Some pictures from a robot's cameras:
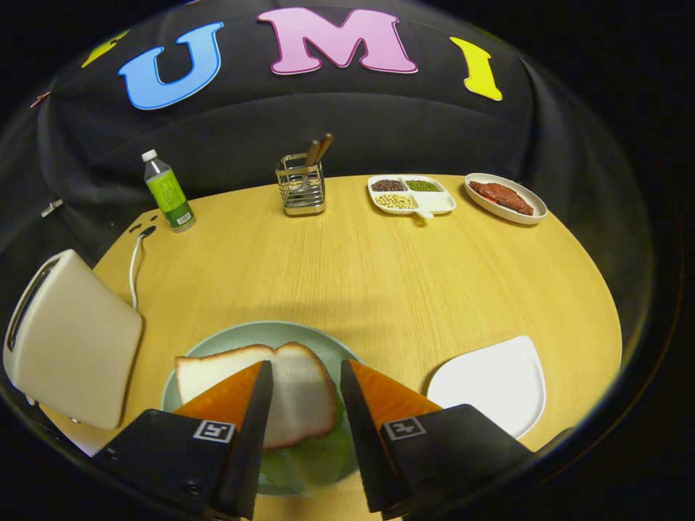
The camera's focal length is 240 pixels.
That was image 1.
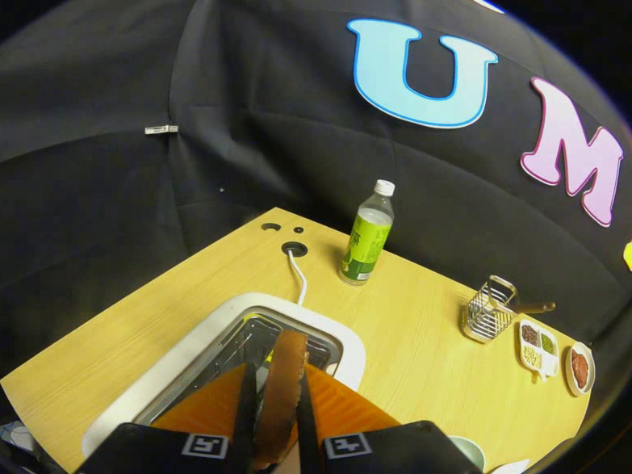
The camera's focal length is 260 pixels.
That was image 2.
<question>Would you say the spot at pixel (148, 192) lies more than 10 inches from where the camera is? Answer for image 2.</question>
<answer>yep</answer>
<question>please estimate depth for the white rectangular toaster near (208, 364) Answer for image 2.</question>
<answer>roughly 5.6 inches</answer>
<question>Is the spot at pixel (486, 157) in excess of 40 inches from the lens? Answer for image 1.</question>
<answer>nope</answer>
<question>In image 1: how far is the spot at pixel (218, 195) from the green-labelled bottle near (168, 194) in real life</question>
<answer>roughly 9.1 inches</answer>
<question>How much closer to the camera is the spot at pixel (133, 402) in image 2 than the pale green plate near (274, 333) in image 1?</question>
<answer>4.6 inches</answer>
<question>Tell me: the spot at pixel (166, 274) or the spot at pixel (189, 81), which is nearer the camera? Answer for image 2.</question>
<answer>the spot at pixel (166, 274)</answer>
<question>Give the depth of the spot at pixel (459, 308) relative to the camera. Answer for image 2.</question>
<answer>roughly 19.2 inches</answer>
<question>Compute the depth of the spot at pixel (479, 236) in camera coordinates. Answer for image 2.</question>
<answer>roughly 21.5 inches</answer>
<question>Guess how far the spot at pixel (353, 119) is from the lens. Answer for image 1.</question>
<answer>roughly 19.2 inches</answer>
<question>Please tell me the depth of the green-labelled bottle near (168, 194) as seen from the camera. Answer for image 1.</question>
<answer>roughly 14.2 inches</answer>
